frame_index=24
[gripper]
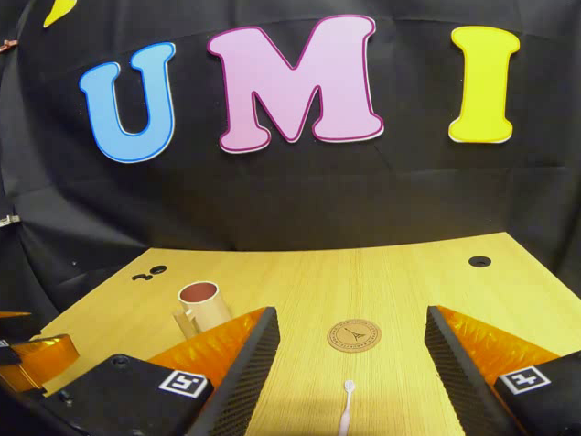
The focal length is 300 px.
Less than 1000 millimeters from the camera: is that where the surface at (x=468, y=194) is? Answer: yes
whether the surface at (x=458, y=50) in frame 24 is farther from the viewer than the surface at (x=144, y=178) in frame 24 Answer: no
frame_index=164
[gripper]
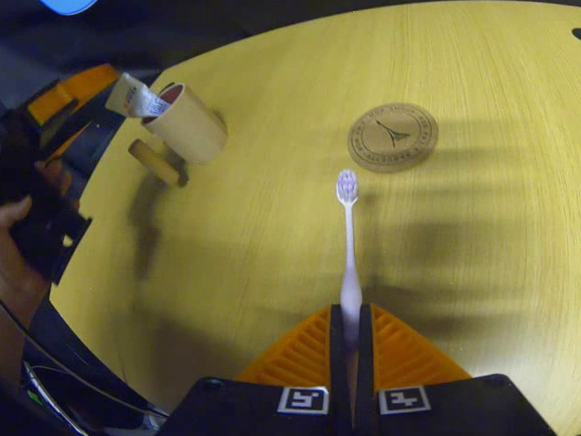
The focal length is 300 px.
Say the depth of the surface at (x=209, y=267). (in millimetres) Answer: 313 millimeters
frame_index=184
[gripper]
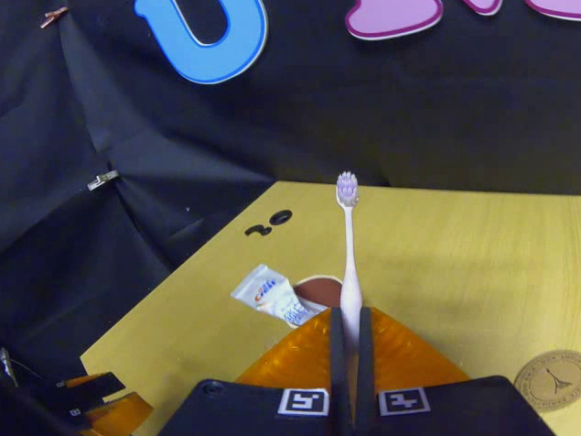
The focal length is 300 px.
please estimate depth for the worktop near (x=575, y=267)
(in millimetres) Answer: 235 millimeters
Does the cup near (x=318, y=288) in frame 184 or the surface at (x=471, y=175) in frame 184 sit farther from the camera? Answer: the surface at (x=471, y=175) in frame 184
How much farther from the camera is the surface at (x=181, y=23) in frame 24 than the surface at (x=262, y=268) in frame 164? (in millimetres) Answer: 218 millimeters
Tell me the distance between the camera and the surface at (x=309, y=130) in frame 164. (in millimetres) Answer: 327 millimeters
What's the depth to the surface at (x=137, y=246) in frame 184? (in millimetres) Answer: 952 millimeters
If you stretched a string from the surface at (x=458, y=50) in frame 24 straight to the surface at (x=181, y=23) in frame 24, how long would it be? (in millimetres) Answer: 630 millimeters
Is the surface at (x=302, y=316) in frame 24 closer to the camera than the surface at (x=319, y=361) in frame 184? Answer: no
